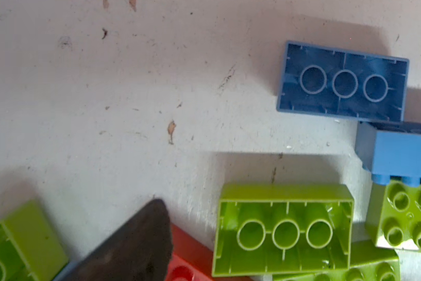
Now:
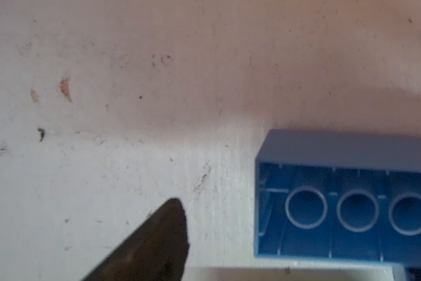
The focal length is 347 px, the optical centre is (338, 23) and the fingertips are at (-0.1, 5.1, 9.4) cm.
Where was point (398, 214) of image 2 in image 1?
[368, 87]
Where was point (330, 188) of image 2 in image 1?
[328, 67]
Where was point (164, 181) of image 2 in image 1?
[197, 78]
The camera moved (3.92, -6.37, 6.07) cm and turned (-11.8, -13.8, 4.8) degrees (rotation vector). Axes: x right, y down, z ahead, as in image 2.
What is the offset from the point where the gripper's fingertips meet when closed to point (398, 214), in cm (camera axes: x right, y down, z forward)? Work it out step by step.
In image 1: (368, 87)
Lens distortion: small
With the camera's turn undone = (368, 87) rotated by (11.8, 13.8, -4.8) degrees = (457, 10)
Parallax in y = 10 - 214 = -204 px
Pixels from centre = 10 - 23 = -13 px
Depth = (focal length * move down - pixels from centre * move ahead) / parallax = (347 * (-6.37) - (-13) * 6.07) / (-204) = (-2210.39 - (-78.91)) / (-204) = -2131.48 / (-204) = 10.4 cm
Right of the camera: about 1.8 cm
Down from the camera: about 5.3 cm
From the fingertips = (right, down, depth) - fingertips = (1.8, 5.3, 10.4) - (-0.1, 5.1, 9.4) = (1.9, 0.2, 1.0) cm
Between the fingers? maybe
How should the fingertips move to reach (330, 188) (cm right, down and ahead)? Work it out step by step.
In image 1: (328, 67)
Lens distortion: small
With the camera's turn undone = (328, 67) rotated by (11.8, 13.8, -4.8) degrees = (414, -8)
Parallax in y = -8 - 188 = -196 px
Pixels from centre = -8 - 23 = -31 px
Depth = (focal length * move down - pixels from centre * move ahead) / parallax = (347 * (-6.37) - (-31) * 6.07) / (-196) = (-2210.39 - (-188.17)) / (-196) = -2022.22 / (-196) = 10.3 cm
Right of the camera: about -0.2 cm
Down from the camera: about 4.6 cm
From the fingertips = (right, down, depth) - fingertips = (-0.2, 4.6, 10.3) - (-0.1, 5.1, 9.4) = (-0.1, -0.5, 0.9) cm
Between the fingers? maybe
